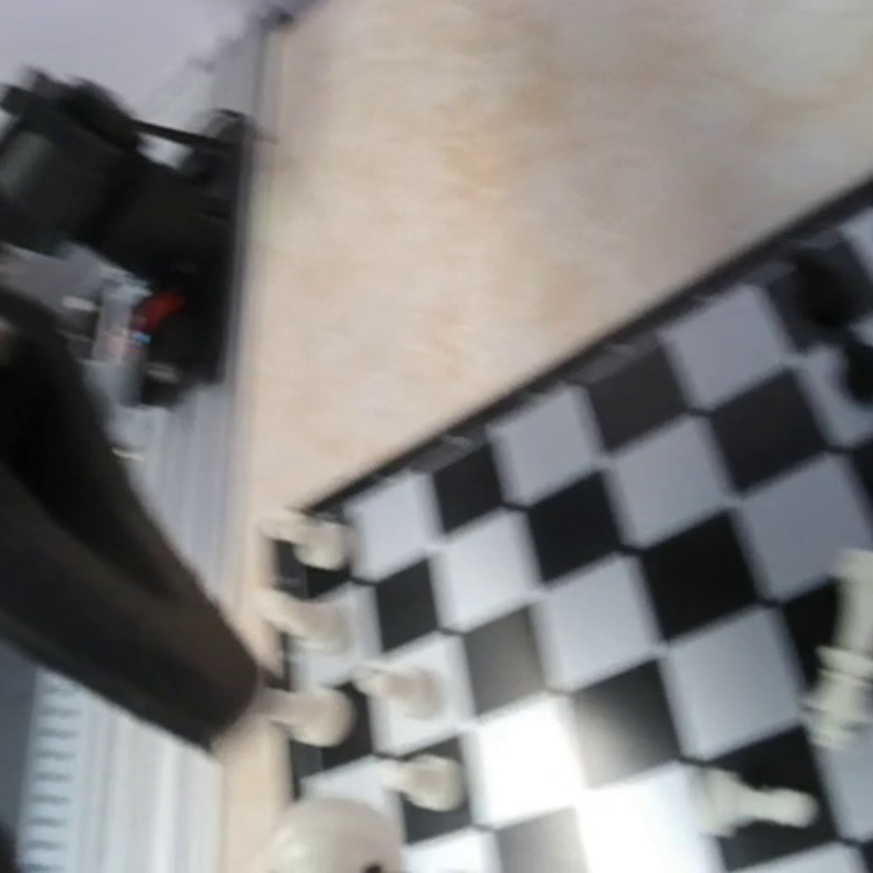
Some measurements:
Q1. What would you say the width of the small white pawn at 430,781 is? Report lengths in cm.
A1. 1.6 centimeters

